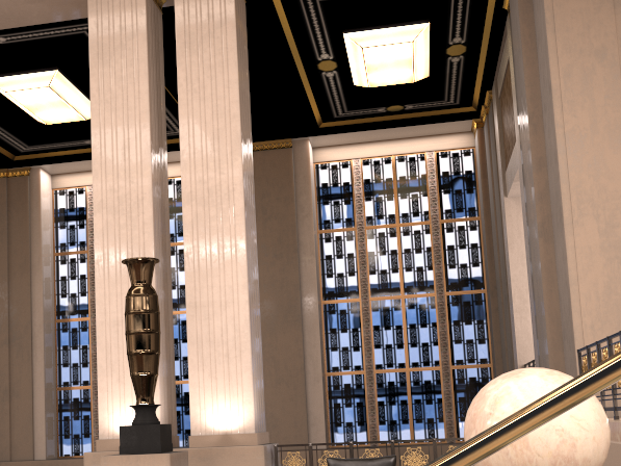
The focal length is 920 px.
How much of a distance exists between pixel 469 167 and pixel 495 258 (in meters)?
2.09

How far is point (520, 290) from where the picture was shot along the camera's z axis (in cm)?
1417

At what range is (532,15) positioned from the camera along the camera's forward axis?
1001cm

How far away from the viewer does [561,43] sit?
30.1 ft

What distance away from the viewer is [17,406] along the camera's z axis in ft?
55.1

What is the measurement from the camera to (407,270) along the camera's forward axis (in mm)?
17035

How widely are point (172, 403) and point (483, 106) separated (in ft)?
27.5

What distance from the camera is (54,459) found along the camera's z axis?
16.6 meters

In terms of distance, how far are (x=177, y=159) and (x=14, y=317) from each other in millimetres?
4392

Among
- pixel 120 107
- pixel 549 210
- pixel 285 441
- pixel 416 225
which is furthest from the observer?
pixel 416 225

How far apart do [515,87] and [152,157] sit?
4767mm

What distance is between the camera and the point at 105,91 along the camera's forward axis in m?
10.5

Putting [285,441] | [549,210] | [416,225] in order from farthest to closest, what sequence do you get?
[416,225]
[285,441]
[549,210]

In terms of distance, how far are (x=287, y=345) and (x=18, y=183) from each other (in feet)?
20.4

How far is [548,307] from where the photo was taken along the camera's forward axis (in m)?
9.39

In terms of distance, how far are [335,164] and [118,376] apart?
8.69 m

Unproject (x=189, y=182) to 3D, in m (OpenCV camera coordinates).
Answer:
(-1.33, -0.55, 10.12)

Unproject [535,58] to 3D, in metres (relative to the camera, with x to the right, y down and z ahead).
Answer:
(2.31, -1.78, 9.91)

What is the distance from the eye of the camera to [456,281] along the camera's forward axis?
55.4 feet

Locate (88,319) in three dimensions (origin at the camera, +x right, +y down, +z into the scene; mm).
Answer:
(-4336, 1692, 17598)

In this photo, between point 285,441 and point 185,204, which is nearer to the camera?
point 185,204

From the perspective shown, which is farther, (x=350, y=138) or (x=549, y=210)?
(x=350, y=138)

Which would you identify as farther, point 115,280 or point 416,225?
point 416,225
